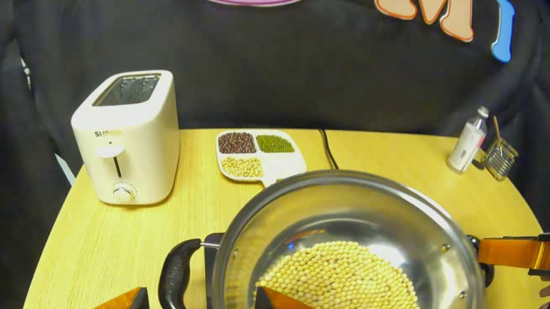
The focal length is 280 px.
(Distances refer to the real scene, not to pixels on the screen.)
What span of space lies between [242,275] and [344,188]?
0.461 ft

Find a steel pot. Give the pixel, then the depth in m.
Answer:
[336,207], 0.279 m

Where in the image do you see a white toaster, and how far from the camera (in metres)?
(129,135), 0.278 metres

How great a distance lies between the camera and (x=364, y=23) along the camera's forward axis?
465 millimetres

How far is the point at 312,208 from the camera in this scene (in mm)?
270

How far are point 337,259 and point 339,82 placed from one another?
423 mm

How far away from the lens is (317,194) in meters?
0.27

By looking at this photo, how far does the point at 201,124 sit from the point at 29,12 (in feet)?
1.57

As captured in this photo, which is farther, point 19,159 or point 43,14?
point 19,159

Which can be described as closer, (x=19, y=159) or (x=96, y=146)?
(x=96, y=146)

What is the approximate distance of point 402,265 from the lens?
263mm

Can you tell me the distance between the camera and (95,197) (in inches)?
13.33

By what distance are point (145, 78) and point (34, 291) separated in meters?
0.41

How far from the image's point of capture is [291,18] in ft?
1.46

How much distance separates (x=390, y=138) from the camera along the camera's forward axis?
65.0cm

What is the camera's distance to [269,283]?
0.754 ft

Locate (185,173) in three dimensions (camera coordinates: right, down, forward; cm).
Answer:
(-14.6, 3.5, 42.3)

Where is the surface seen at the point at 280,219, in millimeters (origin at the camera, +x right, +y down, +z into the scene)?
(6, 68, 248)
